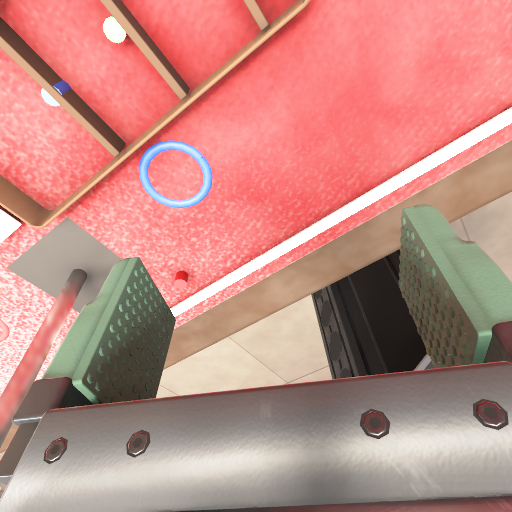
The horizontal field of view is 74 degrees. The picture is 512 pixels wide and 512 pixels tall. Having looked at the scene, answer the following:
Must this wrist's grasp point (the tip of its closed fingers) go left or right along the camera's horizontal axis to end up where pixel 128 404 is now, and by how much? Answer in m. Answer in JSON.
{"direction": "left", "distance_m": 0.033}

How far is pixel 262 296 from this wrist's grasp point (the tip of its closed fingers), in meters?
0.278

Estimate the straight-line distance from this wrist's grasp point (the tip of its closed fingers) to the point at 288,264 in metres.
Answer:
0.236

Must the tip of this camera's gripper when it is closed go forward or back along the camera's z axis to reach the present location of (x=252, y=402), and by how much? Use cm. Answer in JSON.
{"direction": "back", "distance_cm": 6.7}

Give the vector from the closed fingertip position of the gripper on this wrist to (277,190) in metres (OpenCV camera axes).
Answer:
(0.013, -0.066, 0.178)

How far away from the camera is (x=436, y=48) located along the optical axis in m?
0.244

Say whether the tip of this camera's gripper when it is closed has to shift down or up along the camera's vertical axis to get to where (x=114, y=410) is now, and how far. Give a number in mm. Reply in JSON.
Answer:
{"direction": "down", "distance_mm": 26}

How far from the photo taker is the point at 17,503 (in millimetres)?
60

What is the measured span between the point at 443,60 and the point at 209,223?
0.230 metres

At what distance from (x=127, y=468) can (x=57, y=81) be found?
26.7cm

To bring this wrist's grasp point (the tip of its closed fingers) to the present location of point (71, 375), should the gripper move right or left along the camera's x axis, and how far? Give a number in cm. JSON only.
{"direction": "left", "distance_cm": 5.5}

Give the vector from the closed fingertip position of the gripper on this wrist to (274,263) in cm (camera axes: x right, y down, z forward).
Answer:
(1.4, 0.2, 23.2)

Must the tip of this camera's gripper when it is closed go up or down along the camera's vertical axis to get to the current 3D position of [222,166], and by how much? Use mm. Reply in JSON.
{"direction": "up", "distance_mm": 84}

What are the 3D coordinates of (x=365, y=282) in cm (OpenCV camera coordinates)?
(25.7, 6.2, 78.9)

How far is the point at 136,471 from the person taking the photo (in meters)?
0.059

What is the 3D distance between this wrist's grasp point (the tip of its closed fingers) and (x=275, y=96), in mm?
181

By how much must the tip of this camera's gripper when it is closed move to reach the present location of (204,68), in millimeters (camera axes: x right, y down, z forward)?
(-44, -142, 113)

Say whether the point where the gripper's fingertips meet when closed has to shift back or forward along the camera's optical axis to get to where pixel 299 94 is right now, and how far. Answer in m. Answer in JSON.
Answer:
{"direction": "forward", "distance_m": 0.128}

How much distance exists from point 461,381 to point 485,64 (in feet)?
0.948

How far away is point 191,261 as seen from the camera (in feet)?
1.168
